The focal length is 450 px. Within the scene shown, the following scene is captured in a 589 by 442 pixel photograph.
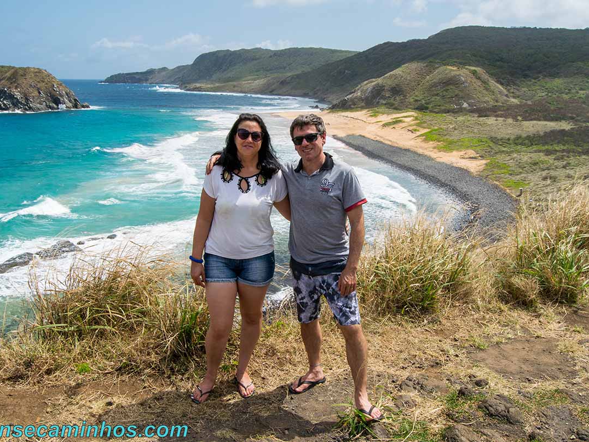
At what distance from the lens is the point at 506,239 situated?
628cm

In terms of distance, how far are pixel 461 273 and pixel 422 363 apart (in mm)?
1320

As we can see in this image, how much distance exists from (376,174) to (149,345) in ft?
60.7

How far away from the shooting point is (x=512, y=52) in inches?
2719

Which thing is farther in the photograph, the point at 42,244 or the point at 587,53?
the point at 587,53

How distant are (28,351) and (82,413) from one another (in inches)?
31.0

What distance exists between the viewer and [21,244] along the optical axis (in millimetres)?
11265

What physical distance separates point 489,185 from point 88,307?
675 inches

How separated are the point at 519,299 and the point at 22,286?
8.70 m

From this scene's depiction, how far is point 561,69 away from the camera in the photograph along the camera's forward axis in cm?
5514

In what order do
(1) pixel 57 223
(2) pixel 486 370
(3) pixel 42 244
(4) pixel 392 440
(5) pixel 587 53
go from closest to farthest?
(4) pixel 392 440 < (2) pixel 486 370 < (3) pixel 42 244 < (1) pixel 57 223 < (5) pixel 587 53

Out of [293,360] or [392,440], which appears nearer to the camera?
[392,440]

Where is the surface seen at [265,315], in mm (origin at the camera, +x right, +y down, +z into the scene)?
(-340, 1108, 5265)

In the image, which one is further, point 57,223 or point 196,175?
point 196,175

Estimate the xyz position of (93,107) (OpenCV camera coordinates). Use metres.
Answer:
(-31.64, -17.90, 69.39)

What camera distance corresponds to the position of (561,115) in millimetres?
33220

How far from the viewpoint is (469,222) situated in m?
12.7

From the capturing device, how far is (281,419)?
2872 mm

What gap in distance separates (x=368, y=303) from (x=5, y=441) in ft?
9.98

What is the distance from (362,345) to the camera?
111 inches

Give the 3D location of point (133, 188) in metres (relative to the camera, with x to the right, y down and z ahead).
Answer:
(-6.37, -1.30, 17.49)

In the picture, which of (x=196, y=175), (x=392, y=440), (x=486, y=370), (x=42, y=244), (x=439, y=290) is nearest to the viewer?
(x=392, y=440)

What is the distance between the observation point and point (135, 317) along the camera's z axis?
373cm
